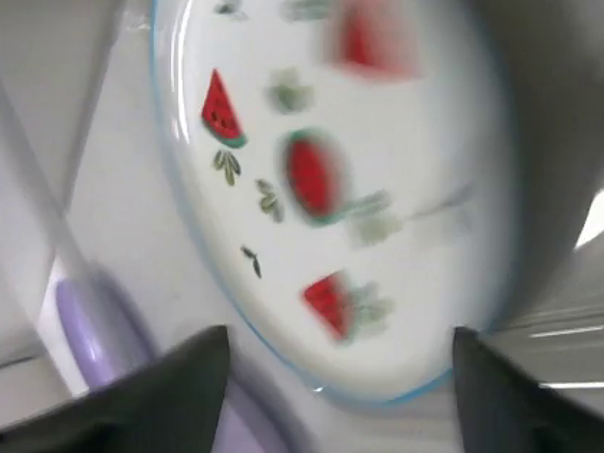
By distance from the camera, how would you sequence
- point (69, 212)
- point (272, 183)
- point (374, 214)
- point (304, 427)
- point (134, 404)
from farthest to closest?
1. point (69, 212)
2. point (304, 427)
3. point (272, 183)
4. point (374, 214)
5. point (134, 404)

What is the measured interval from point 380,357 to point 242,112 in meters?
0.126

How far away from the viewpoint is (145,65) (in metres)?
0.353

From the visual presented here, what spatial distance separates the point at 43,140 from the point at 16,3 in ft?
0.573

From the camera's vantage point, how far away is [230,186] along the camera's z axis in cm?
29.2

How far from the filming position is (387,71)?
19.1cm

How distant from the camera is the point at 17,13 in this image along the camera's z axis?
0.994 ft

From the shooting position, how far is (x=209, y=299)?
0.404m

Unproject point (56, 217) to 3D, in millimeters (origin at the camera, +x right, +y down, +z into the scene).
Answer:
(-249, -8, 604)

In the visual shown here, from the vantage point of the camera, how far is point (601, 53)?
0.494 ft

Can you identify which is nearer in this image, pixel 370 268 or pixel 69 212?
pixel 370 268

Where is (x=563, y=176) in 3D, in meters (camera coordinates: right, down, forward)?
(0.082, -0.016, 0.171)

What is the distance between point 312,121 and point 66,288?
18.58 inches

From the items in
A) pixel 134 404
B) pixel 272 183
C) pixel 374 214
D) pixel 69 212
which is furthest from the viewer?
pixel 69 212

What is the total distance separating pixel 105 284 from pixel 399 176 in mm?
427

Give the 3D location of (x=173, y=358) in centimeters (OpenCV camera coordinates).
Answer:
(-2.6, 2.7, 11.6)

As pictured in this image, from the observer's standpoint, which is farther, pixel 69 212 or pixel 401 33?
pixel 69 212

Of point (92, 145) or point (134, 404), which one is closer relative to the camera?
point (134, 404)

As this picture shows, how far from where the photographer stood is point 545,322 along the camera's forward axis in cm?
19.3

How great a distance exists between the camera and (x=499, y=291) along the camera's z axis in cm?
19.3

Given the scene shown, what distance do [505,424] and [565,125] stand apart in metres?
0.109

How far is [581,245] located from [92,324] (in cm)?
57.4

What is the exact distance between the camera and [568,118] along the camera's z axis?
0.164m
